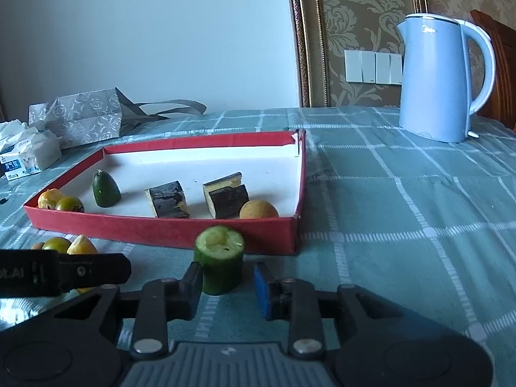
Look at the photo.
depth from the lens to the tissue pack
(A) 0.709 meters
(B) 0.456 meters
B
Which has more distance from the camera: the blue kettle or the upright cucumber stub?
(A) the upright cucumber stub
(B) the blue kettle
B
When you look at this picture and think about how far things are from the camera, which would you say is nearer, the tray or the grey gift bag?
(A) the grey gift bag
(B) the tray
B
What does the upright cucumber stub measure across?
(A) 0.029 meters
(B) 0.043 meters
A
